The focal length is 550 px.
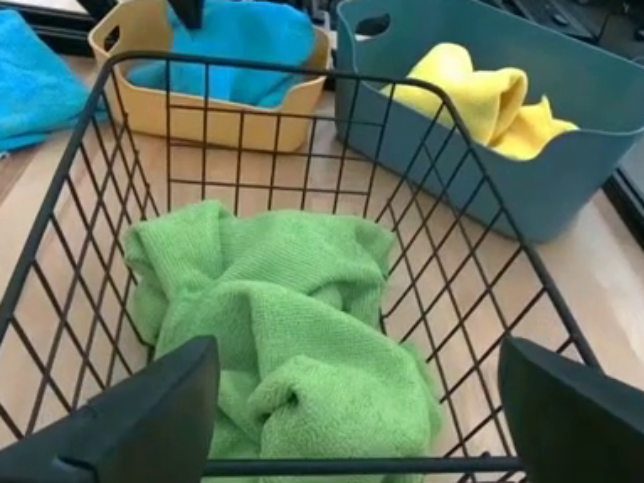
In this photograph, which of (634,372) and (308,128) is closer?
(634,372)

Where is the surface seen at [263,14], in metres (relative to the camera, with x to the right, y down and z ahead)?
(-0.056, -0.213, 0.520)

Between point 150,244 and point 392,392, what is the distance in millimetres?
147

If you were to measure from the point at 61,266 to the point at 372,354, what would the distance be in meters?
0.23

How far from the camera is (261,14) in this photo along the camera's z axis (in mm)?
521

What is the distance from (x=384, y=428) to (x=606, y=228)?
0.38 metres

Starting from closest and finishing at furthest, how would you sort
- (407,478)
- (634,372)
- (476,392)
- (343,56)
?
(407,478)
(476,392)
(634,372)
(343,56)

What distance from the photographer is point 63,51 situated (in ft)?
1.90

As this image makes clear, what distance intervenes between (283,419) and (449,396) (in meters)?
0.14

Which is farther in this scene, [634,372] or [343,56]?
[343,56]

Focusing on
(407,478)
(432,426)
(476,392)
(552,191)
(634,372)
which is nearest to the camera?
(407,478)

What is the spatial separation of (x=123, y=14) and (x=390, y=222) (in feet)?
1.02

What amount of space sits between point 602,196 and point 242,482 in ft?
1.54

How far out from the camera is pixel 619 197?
1.712ft

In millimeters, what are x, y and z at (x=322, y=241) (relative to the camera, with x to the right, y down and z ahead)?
(0, 0, 296)

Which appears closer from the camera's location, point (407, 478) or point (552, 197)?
point (407, 478)

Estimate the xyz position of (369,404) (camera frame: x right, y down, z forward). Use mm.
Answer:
(18, 64, 211)

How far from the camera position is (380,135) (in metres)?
0.45

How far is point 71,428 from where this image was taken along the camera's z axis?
65 millimetres

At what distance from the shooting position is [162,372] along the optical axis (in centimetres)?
8.4

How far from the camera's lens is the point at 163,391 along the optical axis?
0.08 metres

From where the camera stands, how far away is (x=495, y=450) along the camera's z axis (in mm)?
307

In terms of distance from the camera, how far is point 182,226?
11.65 inches
